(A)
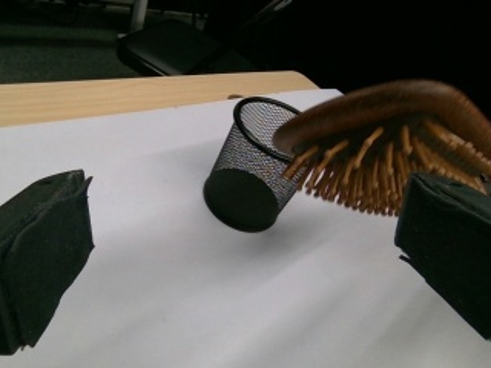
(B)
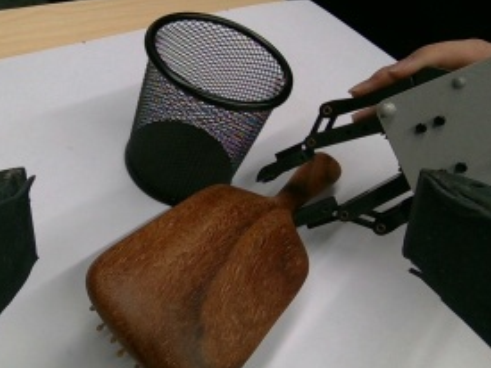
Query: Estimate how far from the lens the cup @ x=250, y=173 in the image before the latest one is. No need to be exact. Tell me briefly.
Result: Close to 283 millimeters.
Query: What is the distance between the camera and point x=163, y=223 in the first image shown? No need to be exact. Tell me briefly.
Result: 295 millimeters.
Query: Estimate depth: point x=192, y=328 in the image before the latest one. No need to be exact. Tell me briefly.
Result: Roughly 241 millimeters.
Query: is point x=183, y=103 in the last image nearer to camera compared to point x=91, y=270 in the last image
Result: no
